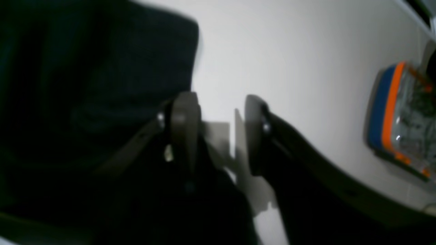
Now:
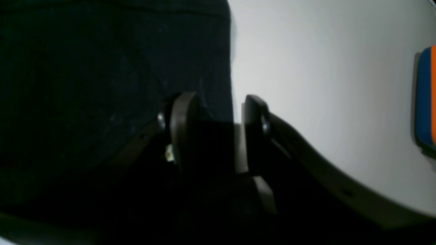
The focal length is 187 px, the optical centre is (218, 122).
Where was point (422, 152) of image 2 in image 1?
[375, 154]
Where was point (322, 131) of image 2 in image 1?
hidden
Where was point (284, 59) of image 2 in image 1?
[263, 66]
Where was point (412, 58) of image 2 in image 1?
[375, 74]
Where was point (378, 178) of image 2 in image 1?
hidden
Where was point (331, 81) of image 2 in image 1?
[301, 87]
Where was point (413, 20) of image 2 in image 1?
[380, 41]
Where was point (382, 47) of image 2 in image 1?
[349, 62]
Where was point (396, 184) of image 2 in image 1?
hidden
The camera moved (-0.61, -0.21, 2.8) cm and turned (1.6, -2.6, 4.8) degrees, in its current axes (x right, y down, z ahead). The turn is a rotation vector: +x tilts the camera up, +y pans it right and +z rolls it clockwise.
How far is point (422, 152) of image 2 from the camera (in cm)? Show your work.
Same point in image 1: (375, 154)
Lens distortion: too large to triangulate
Depth by eye ≈ 19.4 cm
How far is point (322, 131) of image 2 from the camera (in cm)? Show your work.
Same point in image 1: hidden, so can't triangulate
Depth by eye ≈ 15.7 cm
